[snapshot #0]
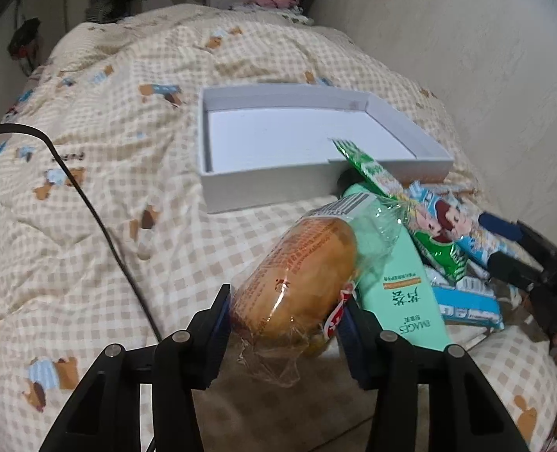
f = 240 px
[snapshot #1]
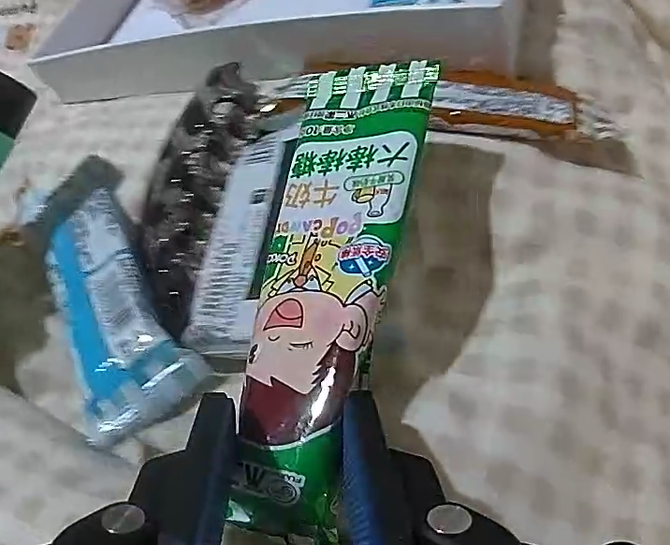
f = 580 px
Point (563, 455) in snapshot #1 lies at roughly 5.1 inches from the camera.
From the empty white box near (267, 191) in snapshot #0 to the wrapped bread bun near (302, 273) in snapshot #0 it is 4.1 inches.
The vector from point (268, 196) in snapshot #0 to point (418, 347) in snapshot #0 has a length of 5.7 inches.
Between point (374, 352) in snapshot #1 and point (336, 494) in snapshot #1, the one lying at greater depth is point (374, 352) in snapshot #1.
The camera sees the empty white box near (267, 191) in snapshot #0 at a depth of 7.0 inches.
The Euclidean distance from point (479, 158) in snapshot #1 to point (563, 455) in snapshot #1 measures 3.9 inches.
